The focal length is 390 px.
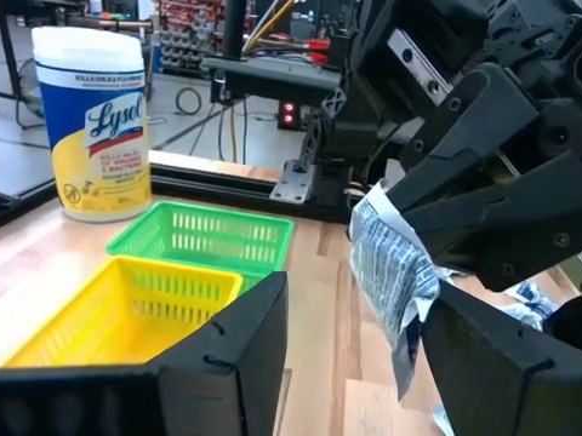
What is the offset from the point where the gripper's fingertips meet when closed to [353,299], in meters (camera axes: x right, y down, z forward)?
(0.047, 0.066, 0.301)

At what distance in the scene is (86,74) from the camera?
42.6 centimetres

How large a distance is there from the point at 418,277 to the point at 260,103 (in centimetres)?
459.4

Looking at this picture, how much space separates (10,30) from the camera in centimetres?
408.5

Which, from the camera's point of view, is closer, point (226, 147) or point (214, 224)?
point (214, 224)

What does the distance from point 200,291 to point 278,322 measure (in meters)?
0.27

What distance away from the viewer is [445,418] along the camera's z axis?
281mm

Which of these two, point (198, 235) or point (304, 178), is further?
point (304, 178)

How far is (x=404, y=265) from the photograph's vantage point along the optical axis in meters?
0.10

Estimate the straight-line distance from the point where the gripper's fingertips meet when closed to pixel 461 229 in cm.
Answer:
3.8

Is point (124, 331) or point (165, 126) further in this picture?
point (165, 126)

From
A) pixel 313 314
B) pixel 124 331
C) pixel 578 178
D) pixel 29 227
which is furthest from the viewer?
pixel 29 227

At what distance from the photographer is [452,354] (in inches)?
3.19

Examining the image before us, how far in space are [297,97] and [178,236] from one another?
558 mm

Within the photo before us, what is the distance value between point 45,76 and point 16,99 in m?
4.00

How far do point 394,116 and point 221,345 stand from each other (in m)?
0.16

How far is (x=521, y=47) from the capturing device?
0.15 metres

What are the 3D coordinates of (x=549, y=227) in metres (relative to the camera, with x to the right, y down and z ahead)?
(0.087, 0.003, 0.125)

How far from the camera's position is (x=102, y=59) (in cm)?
42.9

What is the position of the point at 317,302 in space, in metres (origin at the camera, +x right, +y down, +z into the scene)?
(0.027, 0.086, 0.400)

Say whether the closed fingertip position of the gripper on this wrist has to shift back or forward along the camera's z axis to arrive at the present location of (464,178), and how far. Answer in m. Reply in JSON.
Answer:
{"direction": "forward", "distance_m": 0.020}

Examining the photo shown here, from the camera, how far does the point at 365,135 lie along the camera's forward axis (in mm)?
496

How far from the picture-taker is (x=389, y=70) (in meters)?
0.19

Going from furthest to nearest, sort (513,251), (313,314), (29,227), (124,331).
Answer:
1. (29,227)
2. (313,314)
3. (124,331)
4. (513,251)

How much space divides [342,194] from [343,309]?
22.0 cm

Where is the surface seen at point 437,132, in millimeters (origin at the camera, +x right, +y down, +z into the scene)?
(59, -34, 155)

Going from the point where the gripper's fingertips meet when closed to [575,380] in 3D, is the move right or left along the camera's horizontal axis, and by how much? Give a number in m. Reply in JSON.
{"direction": "right", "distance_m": 0.018}
